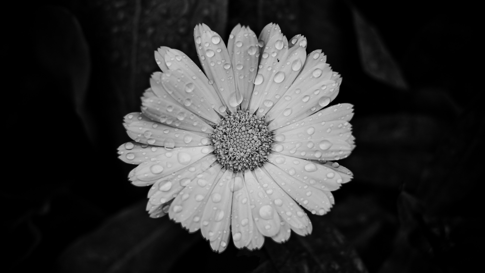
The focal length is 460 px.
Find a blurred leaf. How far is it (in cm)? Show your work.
Location: (376, 54)
Opposite edges: (352, 9), (397, 88)
Size in pixels = sqrt((397 - 352)^2 + (88 - 9)^2) = 91 px
Physical size: about 2.5 cm
Distance from the camera = focal length * physical size / size in pixels = 460 * 2.5 / 91 = 12.6 cm
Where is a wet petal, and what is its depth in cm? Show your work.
Location: (268, 65)
Opposite edges: (254, 112), (277, 24)
Size in pixels = sqrt((277 - 254)^2 + (112 - 24)^2) = 91 px
Physical size: about 1.9 cm
Distance from the camera = focal length * physical size / size in pixels = 460 * 1.9 / 91 = 9.6 cm
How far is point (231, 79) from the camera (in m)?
0.10
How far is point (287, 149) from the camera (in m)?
0.10
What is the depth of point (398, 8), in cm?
13.4
